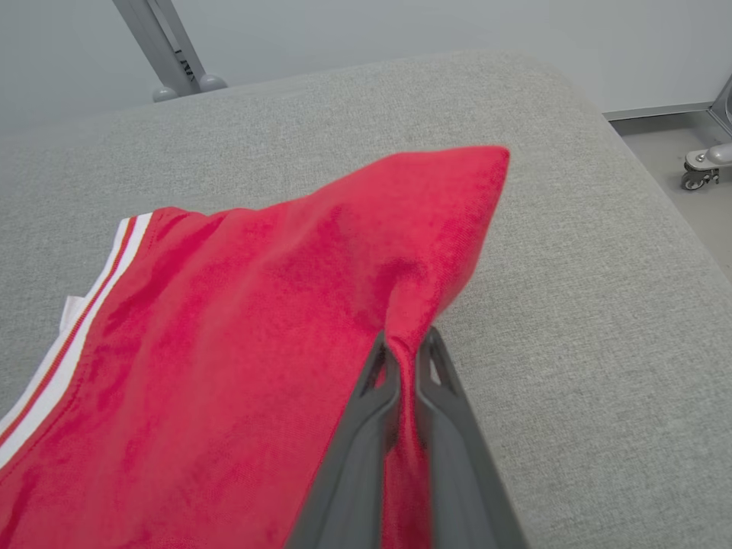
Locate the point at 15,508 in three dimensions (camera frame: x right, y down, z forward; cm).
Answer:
(-13.9, 9.2, 14.7)

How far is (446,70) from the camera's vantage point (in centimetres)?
34.4

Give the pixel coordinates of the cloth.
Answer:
(402, 335)

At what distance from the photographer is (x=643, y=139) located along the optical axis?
0.77 metres

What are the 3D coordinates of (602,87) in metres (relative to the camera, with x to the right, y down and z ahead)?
(0.436, -0.347, 0.676)

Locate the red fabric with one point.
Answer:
[219, 342]

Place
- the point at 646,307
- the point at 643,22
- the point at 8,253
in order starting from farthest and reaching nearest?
1. the point at 643,22
2. the point at 8,253
3. the point at 646,307

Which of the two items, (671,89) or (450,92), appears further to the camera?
(671,89)

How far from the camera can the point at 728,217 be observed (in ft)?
2.13

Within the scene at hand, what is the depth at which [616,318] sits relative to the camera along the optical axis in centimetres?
17.7

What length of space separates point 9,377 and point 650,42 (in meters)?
0.90

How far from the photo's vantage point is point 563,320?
18.3cm

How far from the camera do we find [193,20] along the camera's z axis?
0.56 m

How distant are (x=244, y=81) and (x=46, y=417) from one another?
1.917ft

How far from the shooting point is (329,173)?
26.5cm

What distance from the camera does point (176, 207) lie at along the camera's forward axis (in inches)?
9.42

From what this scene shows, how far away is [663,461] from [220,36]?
685 mm

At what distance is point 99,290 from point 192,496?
14.0cm

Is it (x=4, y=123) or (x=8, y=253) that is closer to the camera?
(x=8, y=253)
